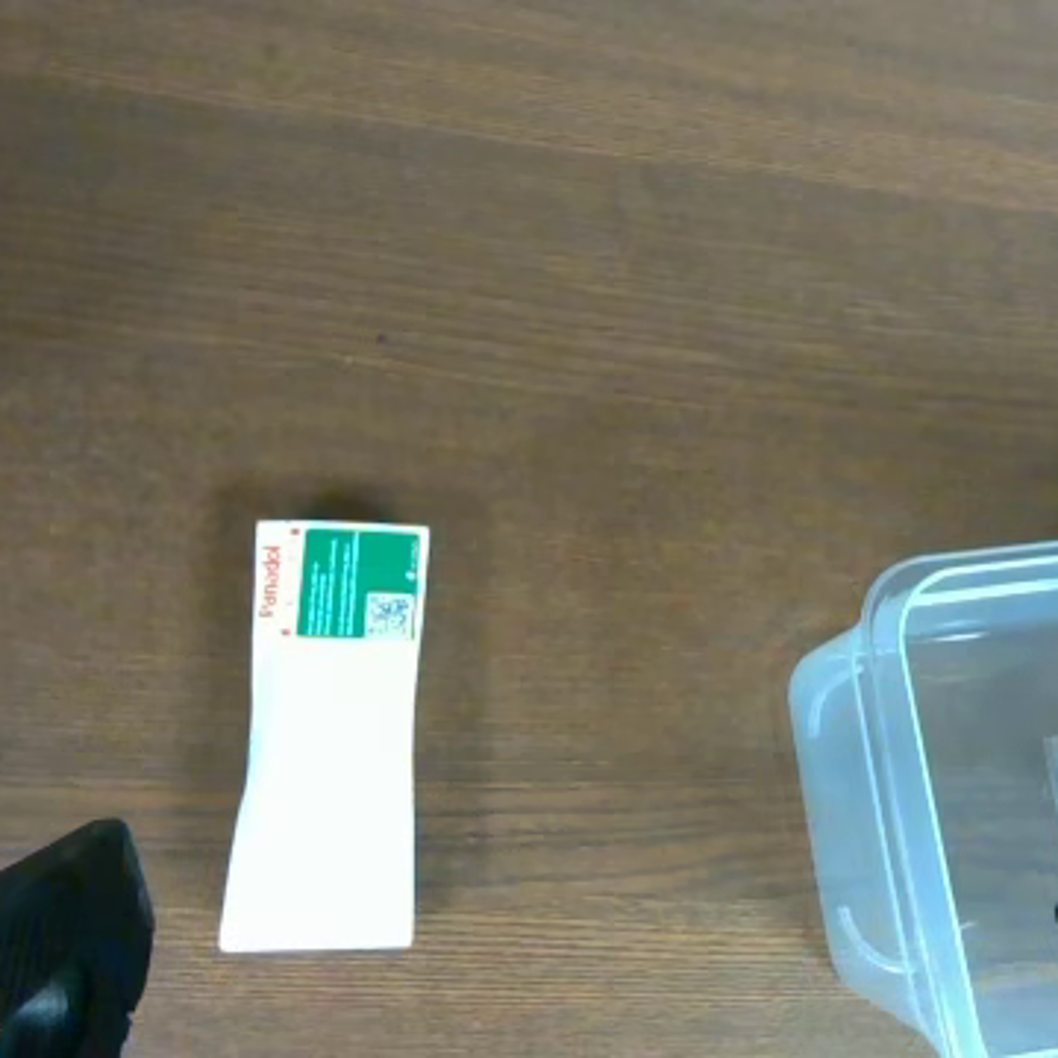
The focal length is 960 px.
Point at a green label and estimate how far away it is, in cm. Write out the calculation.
Position in the image: (357, 559)
Edge pixels: (303, 581), (417, 586)
Span in pixels = √((417 - 303)² + (586 - 581)²) = 114 px
Real span ≈ 3.3 cm
Distance from the camera = focal length · real span / span in pixels = 960 · 3.3 / 114 = 27.8 cm
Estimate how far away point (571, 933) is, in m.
0.29
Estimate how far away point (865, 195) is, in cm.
39.2
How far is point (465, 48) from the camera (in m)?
0.38
